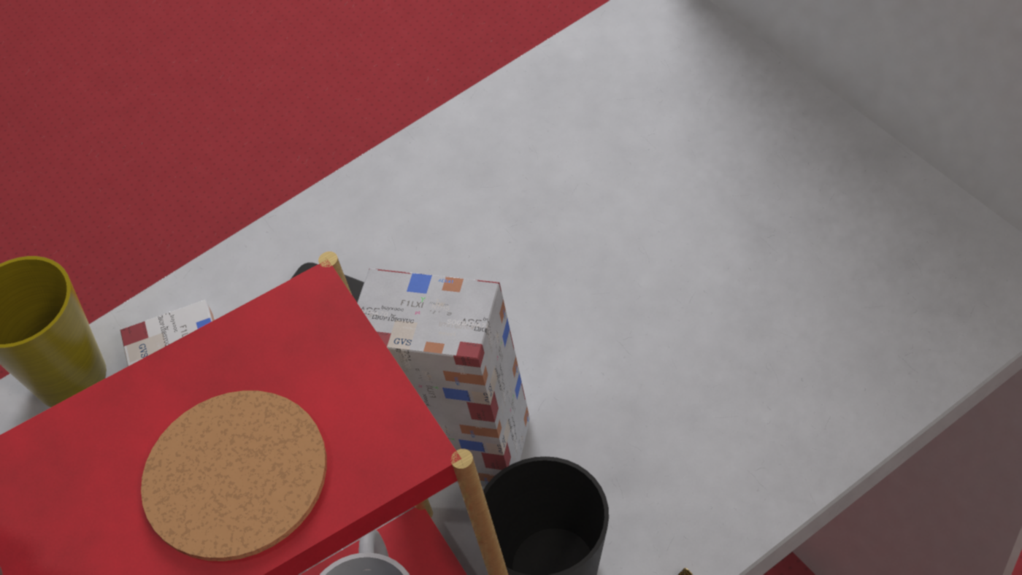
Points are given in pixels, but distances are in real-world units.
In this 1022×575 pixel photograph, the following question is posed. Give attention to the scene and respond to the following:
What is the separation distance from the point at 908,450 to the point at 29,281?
2.284 ft

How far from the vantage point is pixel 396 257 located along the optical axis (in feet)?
3.87

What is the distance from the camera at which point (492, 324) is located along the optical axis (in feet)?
3.00

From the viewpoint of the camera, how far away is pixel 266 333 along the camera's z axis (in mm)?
752

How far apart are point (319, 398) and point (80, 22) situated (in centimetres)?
236.4

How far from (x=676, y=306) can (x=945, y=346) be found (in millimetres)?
210

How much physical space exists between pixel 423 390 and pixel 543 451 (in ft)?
0.50

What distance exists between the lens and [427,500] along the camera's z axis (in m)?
1.01

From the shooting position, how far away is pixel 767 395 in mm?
1056

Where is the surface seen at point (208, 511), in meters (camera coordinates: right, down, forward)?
(-0.151, 0.112, 0.686)

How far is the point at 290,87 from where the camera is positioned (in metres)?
2.67

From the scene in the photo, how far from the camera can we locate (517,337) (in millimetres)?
1116

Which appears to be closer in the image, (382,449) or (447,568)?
(382,449)

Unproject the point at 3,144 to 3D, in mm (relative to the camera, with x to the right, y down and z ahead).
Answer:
(-988, -279, 2683)

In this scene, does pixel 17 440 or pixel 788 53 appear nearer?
pixel 17 440

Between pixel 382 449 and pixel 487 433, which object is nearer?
pixel 382 449

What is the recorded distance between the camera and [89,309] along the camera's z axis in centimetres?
241.3

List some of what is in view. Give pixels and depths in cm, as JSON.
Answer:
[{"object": "coaster", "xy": [233, 476], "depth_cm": 69.7}]
